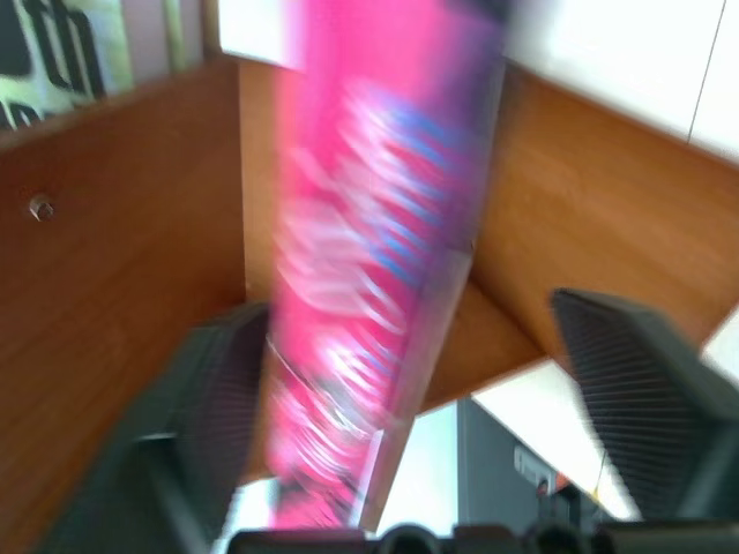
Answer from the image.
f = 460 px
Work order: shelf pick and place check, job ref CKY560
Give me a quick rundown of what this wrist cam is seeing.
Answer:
A bright pink, book-like item with white and blue markings runs down the middle of the view, blurred. Dark ribbed gripper fingers sit on either side of it. Behind are brown wooden panels, with white surfaces beyond them.
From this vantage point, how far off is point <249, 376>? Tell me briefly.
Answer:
About 9.1 centimetres from the camera.
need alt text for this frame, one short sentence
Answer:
Blurry view of a bright pink book-like item between dark gripper fingers, with brown wooden panels behind.
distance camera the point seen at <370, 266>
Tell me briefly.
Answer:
Roughly 9.0 centimetres.
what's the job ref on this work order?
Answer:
The job ref is CKY560.
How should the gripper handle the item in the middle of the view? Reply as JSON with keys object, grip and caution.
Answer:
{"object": "pink book-like item", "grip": "close evenly on its two opposite sides with light, steady pressure", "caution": "keep it clear of the wooden panels and avoid bending its edges"}
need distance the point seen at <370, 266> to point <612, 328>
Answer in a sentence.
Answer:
I get 4.7 centimetres.
